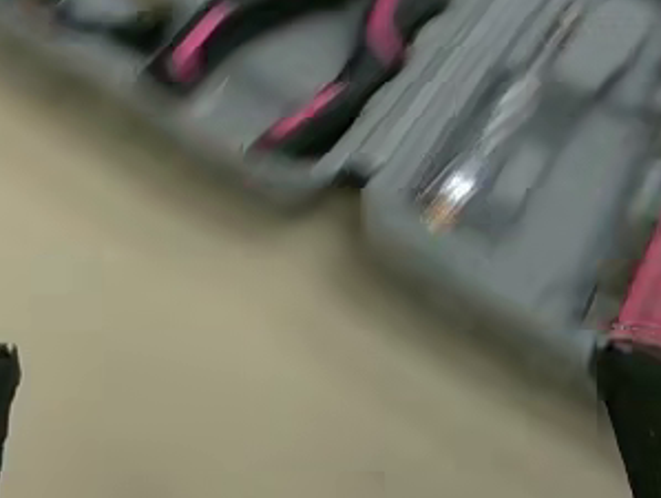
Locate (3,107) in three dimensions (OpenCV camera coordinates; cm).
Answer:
(-8.4, -3.6, 21.7)

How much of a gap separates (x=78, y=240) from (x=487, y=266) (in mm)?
93

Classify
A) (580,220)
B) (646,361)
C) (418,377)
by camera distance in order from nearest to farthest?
(646,361), (418,377), (580,220)

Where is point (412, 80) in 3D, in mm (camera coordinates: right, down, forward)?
(21, -45, 242)

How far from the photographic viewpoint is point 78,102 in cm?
22.3

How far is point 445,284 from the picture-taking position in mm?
200

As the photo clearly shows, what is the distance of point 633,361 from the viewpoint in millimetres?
98

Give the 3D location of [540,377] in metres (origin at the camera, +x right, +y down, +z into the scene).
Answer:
(0.048, 0.030, 0.205)

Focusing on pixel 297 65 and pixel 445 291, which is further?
pixel 297 65

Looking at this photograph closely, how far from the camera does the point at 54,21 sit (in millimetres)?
226

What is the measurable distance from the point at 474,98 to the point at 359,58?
34 millimetres

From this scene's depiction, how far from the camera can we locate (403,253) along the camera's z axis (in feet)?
0.67

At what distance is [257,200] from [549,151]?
84 mm

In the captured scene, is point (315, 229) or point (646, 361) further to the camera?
point (315, 229)

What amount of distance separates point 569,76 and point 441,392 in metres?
0.11

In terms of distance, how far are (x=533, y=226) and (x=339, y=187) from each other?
50 millimetres

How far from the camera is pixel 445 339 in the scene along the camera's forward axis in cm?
20.6

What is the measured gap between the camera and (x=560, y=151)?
0.25 metres

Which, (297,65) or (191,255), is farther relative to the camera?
(297,65)

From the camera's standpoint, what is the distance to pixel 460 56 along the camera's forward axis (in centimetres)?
25.2

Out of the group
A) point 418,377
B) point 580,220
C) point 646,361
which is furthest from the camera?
point 580,220

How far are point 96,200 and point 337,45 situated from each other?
0.291ft

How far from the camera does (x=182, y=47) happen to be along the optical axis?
0.23 m
